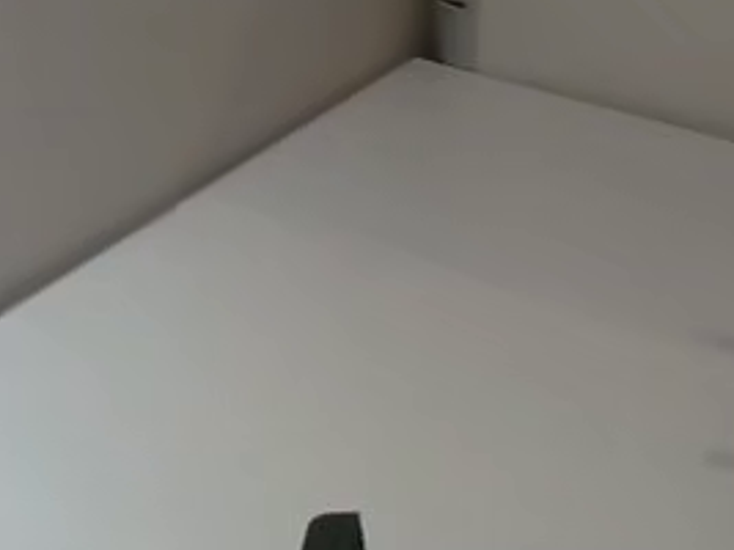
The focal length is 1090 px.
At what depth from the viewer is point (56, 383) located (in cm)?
51.3

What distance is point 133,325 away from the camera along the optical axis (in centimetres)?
55.0

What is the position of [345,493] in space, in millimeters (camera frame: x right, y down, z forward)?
(-7, 87, 453)

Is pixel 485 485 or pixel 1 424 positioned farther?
pixel 1 424

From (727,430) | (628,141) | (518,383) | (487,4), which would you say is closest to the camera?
(727,430)

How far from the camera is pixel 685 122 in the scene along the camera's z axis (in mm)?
752

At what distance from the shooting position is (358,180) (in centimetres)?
68.3

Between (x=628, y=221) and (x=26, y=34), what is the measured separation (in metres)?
0.344

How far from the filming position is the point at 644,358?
52.5cm

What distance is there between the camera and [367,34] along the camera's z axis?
78.9cm

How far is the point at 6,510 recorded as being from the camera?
449mm

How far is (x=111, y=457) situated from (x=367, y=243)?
20.2 cm

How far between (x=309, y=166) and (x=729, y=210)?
0.266 metres

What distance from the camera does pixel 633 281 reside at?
0.582 metres

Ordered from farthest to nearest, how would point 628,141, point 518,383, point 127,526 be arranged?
point 628,141
point 518,383
point 127,526

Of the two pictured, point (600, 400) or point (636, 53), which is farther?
point (636, 53)

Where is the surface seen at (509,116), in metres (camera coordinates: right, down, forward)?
(0.102, -0.113, 0.763)

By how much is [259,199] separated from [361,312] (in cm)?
13.2

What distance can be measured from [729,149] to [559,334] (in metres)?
0.256

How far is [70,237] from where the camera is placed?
23.35 inches

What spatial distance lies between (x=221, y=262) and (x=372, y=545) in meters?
0.219

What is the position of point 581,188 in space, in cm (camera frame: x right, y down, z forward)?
(13.5, -5.4, 67.2)

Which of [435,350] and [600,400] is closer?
[600,400]
